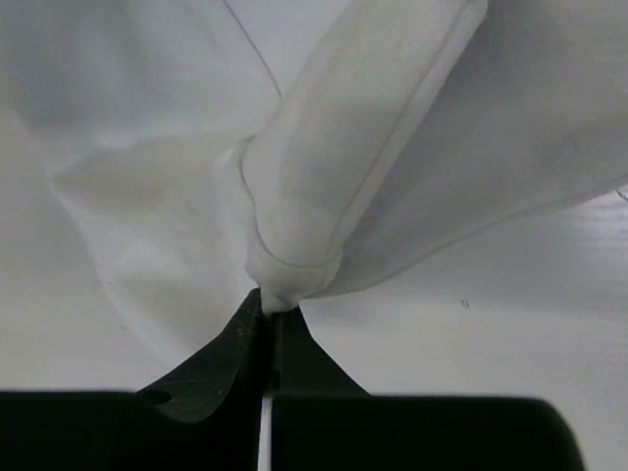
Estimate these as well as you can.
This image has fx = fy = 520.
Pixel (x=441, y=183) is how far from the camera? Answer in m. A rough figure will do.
0.19 metres
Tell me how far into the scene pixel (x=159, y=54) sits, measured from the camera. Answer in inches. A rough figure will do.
8 inches
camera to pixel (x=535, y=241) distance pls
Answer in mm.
201 millimetres
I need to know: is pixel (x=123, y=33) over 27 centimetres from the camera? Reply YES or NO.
NO
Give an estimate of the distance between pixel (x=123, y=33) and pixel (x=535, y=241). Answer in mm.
177 millimetres
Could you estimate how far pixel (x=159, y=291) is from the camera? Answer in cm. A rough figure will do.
25 centimetres
